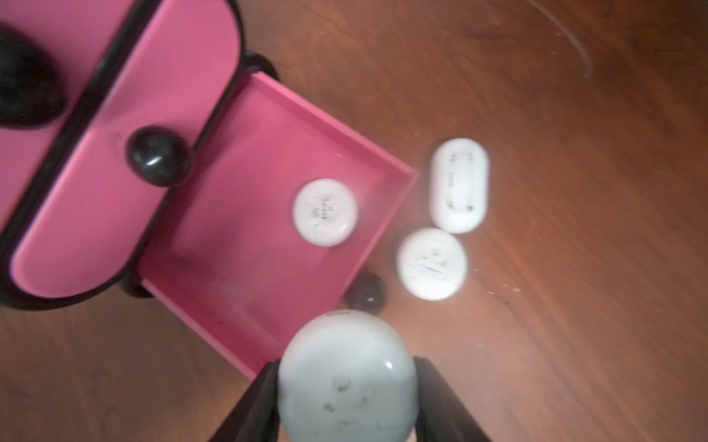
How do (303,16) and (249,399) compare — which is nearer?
(249,399)

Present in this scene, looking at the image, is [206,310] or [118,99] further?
[206,310]

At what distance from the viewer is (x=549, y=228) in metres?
0.19

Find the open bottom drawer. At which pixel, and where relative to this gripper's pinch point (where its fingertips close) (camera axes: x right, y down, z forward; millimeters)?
(245, 268), offset (-92, -15, 123)

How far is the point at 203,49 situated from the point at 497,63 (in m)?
0.23

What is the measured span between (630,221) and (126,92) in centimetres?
33.0

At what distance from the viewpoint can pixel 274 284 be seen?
211 mm

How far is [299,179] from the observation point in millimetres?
221

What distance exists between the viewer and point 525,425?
0.18m

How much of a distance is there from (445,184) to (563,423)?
0.579 ft

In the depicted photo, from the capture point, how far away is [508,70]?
21.1 cm

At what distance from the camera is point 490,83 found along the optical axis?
21.2cm

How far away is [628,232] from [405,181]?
0.17 m

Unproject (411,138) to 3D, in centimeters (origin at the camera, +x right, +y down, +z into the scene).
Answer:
(5.5, -7.2, 21.7)

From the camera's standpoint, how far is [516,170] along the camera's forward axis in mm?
199

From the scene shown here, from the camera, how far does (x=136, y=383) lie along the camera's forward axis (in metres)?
0.23

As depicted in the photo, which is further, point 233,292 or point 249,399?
point 233,292

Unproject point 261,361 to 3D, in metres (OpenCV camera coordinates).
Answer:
(-0.066, 0.095, 0.186)
